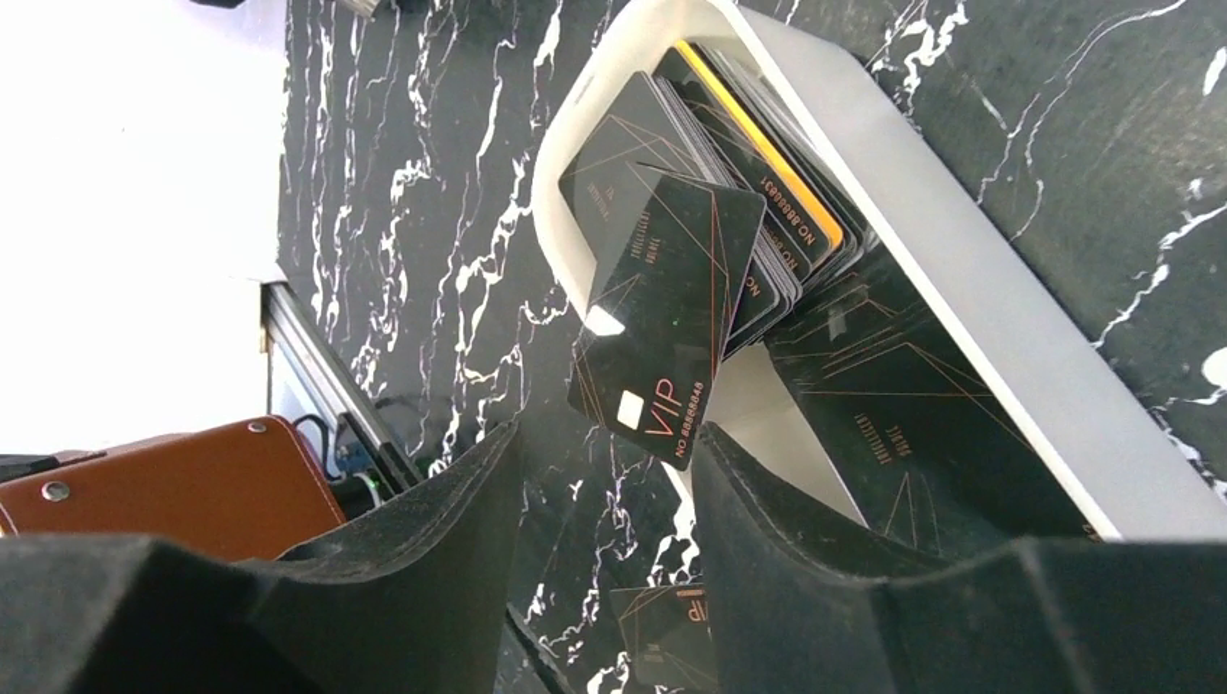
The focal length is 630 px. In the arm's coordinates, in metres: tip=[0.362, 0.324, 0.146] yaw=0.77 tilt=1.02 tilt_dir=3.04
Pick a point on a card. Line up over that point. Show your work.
Card: at (674, 253)
Going straight down, the gripper lands at: (781, 385)
Error right in the picture ~ -0.019 m
Error up in the picture ~ 0.042 m
Picture right, in the arm's axes = (cos(yaw), sin(yaw)) = (cos(0.77), sin(0.77)) = (0.718, 0.696)
Picture up, in the arm's axes = (-sin(yaw), cos(yaw)) = (-0.696, 0.718)
Move = error right * picture right + error up * picture up = -0.019 * (0.718, 0.696) + 0.042 * (-0.696, 0.718) = (-0.043, 0.017) m
New position = tip + move = (0.362, 0.324) + (-0.043, 0.017) = (0.319, 0.341) m
Distance to move = sqrt((-0.043)**2 + 0.017**2) = 0.046 m
Lined up before moving (within 0.02 m)? 0.046 >= 0.02, so no
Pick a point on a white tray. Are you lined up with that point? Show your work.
White tray: at (1130, 483)
Going straight down, the gripper lands at: (781, 385)
Error right in the picture ~ 0.091 m
Error up in the picture ~ -0.006 m
Picture right, in the arm's axes = (cos(yaw), sin(yaw)) = (cos(0.77), sin(0.77)) = (0.718, 0.696)
Picture up, in the arm's axes = (-sin(yaw), cos(yaw)) = (-0.696, 0.718)
Move = error right * picture right + error up * picture up = 0.091 * (0.718, 0.696) + (-0.006) * (-0.696, 0.718) = (0.070, 0.059) m
New position = tip + move = (0.362, 0.324) + (0.070, 0.059) = (0.432, 0.383) m
Distance to move = sqrt(0.070**2 + 0.059**2) = 0.092 m
Lined up (within 0.02 m)? 0.092 >= 0.02, so no
